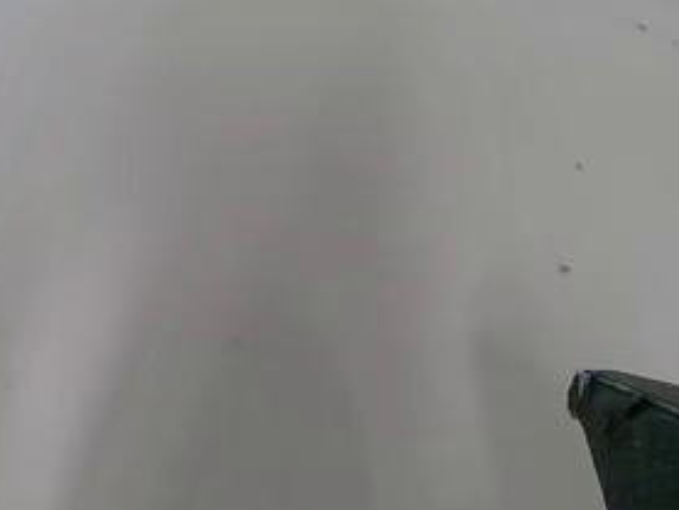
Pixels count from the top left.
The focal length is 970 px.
The actual distance between the spot at 62,452 and the spot at 89,275 is close to 2.8 centimetres.
From the lens, the spot at 430,467 is about 12.7 centimetres away.
The camera sees the spot at 565,297 at a depth of 14.5 centimetres.
The distance from the camera to the spot at 62,452 is 12.0 centimetres.
